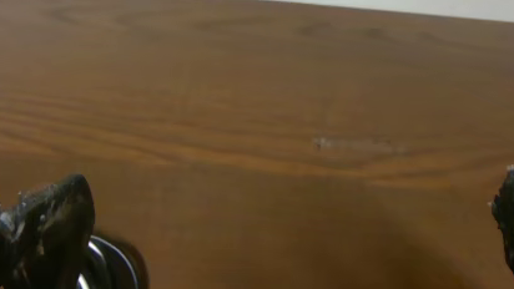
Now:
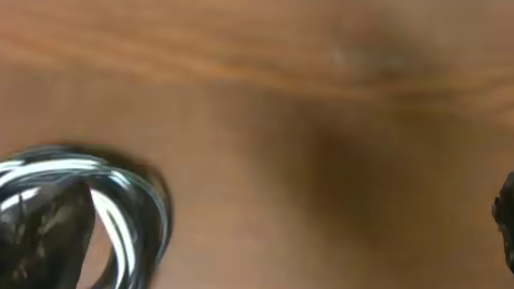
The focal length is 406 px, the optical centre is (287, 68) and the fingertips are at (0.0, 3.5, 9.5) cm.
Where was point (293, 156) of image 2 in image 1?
[280, 228]
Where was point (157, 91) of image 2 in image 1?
[143, 174]
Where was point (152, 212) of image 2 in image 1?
[125, 284]
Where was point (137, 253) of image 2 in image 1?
out of view
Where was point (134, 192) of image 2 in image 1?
[107, 263]
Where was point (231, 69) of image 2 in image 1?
[219, 154]
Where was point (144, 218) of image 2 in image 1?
out of view
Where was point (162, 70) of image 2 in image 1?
[150, 156]
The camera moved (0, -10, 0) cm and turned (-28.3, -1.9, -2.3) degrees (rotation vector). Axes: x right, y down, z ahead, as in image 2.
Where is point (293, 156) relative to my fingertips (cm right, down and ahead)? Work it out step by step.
Match in image 1: (280, 228)
Lens distortion: small
Corrected for the turn = (280, 228) rotated by (28.3, 1.9, 2.3) degrees = (292, 20)
Parallax in y = 20 − 156 = -136 px
Pixels from centre = 20 − 68 = -48 px
Depth = (focal length × move down − pixels from centre × move ahead) ÷ parallax = (406 × (-10) − (-48) × 0) ÷ (-136) = (-4060 − 0) ÷ (-136) = -4060 ÷ (-136) = 29.9 cm
Right of the camera = (x − centre x) × depth ÷ focal length = (293 − 287) × 29.9 ÷ 406 = 0.4 cm
Down from the camera = (y − centre y) × depth ÷ focal length = (156 − 68) × 29.9 ÷ 406 = 6.5 cm
Offset = (right, down, depth) − fingertips = (0.4, 6.5, 29.9) − (0.0, 3.5, 9.5) = (0.4, 3.0, 20.4) cm
Would closing now pinch that exact spot? no
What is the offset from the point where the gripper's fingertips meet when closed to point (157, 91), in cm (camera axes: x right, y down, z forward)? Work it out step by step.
Match in image 1: (143, 174)
Lens distortion: small
Corrected for the turn = (143, 174) rotated by (28.3, 1.9, 2.3) degrees = (158, -36)
Parallax in y = -36 − 91 = -127 px
Pixels from centre = -36 − 68 = -104 px
Depth = (focal length × move down − pixels from centre × move ahead) ÷ parallax = (406 × (-10) − (-104) × 0) ÷ (-127) = (-4060 − 0) ÷ (-127) = -4060 ÷ (-127) = 32.0 cm
Right of the camera = (x − centre x) × depth ÷ focal length = (157 − 287) × 32.0 ÷ 406 = -10.2 cm
Down from the camera = (y − centre y) × depth ÷ focal length = (91 − 68) × 32.0 ÷ 406 = 1.8 cm
Offset = (right, down, depth) − fingertips = (-10.2, 1.8, 32.0) − (0.0, 3.5, 9.5) = (-10.2, -1.7, 22.5) cm
Would closing now pinch that exact spot? no
